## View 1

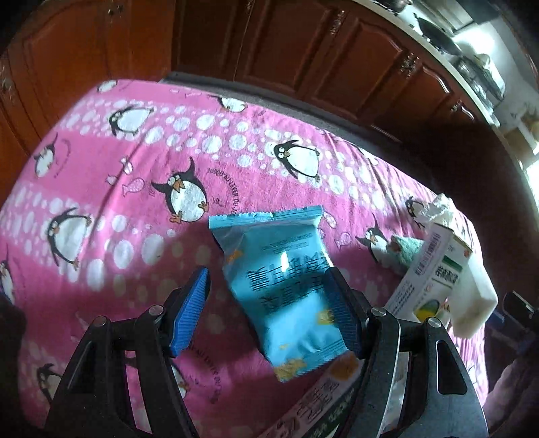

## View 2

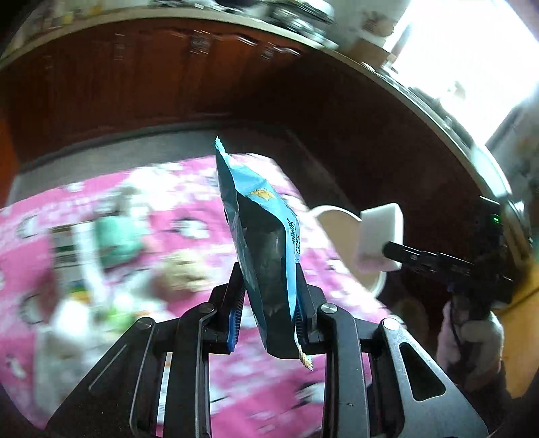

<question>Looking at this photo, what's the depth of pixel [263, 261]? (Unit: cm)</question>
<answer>8.0 cm.</answer>
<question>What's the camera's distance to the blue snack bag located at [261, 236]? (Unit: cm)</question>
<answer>8.1 cm.</answer>
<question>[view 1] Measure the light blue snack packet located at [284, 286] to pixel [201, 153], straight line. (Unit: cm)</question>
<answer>13.8 cm.</answer>
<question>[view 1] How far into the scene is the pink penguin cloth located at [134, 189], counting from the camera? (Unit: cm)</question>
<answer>14.8 cm.</answer>
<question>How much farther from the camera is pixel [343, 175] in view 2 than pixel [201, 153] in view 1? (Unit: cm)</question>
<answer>107.3 cm.</answer>
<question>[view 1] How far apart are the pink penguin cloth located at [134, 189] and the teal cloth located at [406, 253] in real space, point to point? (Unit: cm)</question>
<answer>24.2 cm.</answer>
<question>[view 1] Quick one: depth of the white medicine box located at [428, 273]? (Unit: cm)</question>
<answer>12.7 cm.</answer>
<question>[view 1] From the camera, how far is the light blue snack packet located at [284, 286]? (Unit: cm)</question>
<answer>11.4 cm.</answer>
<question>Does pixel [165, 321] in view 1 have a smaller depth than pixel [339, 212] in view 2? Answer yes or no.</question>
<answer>Yes.</answer>
